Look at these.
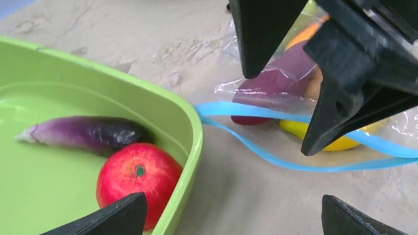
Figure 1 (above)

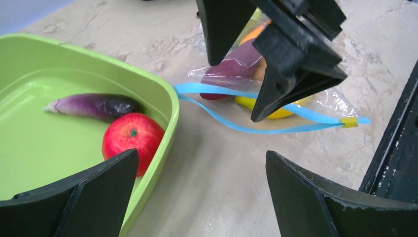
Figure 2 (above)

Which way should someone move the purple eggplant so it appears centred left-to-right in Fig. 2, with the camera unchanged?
right
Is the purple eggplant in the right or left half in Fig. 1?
left
